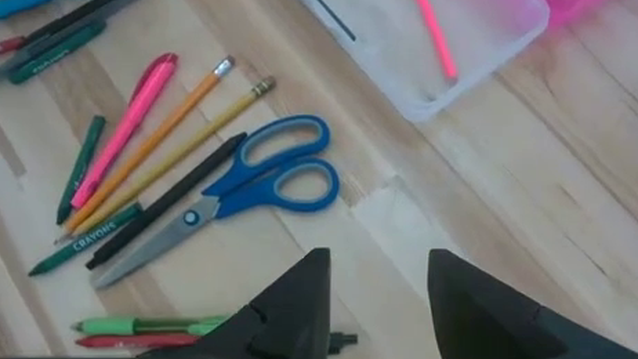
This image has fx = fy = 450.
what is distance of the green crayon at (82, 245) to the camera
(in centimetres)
32.3 cm
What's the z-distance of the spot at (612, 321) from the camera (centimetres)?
28.6 cm
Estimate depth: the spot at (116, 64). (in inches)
14.7 in
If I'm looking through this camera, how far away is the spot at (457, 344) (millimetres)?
85 mm
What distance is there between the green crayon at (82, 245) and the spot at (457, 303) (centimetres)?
30.9 cm
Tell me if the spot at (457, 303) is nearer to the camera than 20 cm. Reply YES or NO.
YES
